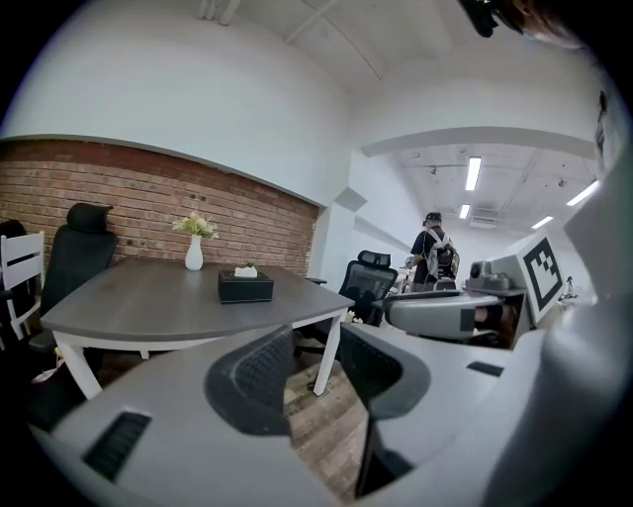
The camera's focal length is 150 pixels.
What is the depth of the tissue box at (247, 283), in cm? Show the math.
Physical size ≈ 21.1 cm
Edges: (217, 285), (273, 282)
Size in pixels = √((273 − 217)² + (285 − 282)²) = 56 px
Depth = focal length × physical size ÷ size in pixels = 150 × 21.1 ÷ 56 = 56.5 cm
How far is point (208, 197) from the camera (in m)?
0.87
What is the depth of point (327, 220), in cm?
147.8
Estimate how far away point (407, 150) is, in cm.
225.6
